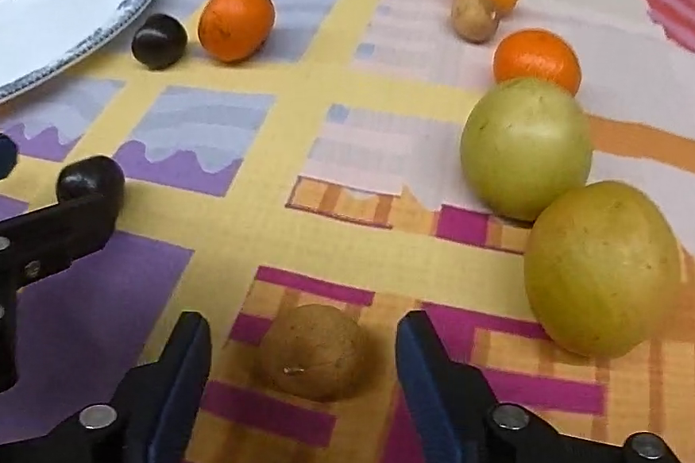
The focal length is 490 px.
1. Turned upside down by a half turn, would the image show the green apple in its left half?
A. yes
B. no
A
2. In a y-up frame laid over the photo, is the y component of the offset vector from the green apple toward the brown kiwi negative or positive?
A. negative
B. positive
A
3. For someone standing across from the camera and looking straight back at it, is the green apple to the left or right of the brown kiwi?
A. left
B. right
A
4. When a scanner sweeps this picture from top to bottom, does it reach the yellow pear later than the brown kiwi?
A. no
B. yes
A
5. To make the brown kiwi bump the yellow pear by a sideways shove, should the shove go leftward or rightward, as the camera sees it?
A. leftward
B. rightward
B
